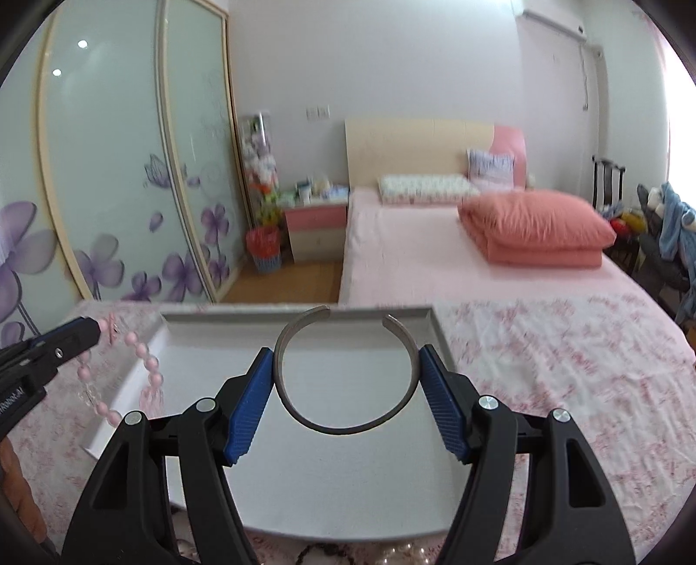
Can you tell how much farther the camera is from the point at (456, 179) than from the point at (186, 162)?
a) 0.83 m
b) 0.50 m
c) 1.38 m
b)
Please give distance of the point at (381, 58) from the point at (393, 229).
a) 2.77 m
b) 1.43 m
b)
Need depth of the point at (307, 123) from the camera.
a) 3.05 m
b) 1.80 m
b)
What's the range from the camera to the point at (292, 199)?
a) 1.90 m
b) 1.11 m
a)
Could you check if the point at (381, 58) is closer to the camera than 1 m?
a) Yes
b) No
b)
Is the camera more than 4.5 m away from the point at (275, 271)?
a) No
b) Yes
a)
